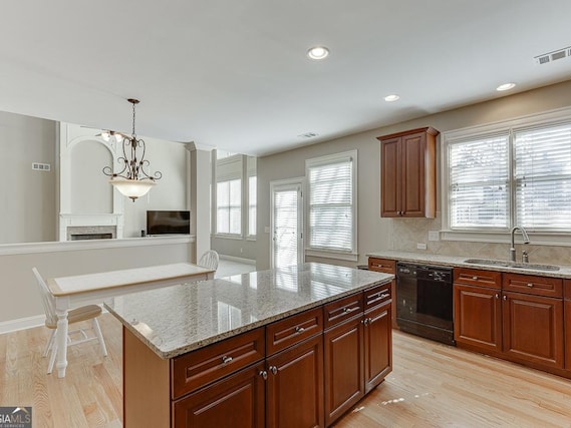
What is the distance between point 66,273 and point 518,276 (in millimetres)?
5318

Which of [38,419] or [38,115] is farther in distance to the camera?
[38,115]

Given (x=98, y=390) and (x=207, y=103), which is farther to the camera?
(x=207, y=103)

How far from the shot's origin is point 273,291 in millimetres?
2052

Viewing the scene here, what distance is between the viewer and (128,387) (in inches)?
63.6

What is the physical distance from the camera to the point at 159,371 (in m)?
1.29

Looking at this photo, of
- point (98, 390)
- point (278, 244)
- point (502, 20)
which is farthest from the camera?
point (278, 244)

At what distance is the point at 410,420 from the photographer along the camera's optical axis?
82.7 inches

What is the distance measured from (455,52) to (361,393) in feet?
8.95

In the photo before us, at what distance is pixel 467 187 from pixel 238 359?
344 centimetres

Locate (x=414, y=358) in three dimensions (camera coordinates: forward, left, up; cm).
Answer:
(300, -128, -142)

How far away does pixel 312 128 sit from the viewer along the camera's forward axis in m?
4.58

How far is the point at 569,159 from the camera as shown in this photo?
2.99m

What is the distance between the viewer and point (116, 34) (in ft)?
7.19

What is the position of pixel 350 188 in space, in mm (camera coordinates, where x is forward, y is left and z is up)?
(4898, -1048, 404)

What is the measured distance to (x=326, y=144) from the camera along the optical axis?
5281 millimetres

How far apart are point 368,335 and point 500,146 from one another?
2.72 meters

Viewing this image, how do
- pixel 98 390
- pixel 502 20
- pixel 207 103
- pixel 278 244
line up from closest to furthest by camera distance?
pixel 502 20 < pixel 98 390 < pixel 207 103 < pixel 278 244

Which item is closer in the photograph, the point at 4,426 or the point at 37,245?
the point at 4,426

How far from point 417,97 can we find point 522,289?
2186mm

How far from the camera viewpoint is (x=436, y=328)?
3.32 metres

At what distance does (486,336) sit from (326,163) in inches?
131

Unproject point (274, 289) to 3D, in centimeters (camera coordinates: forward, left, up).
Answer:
(211, 8, -52)
